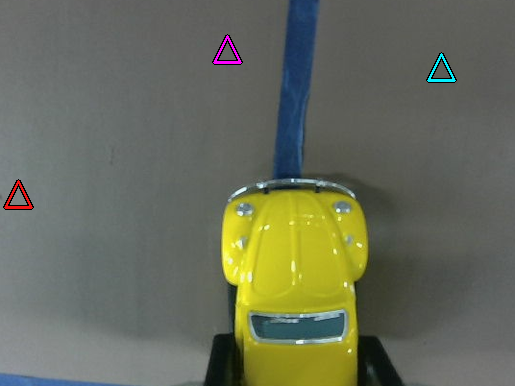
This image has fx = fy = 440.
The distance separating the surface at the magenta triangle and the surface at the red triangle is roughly 8.9 cm.
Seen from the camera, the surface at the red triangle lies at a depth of 15.8 cm.
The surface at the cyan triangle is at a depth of 15.2 cm.
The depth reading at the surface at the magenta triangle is 15.1 cm.
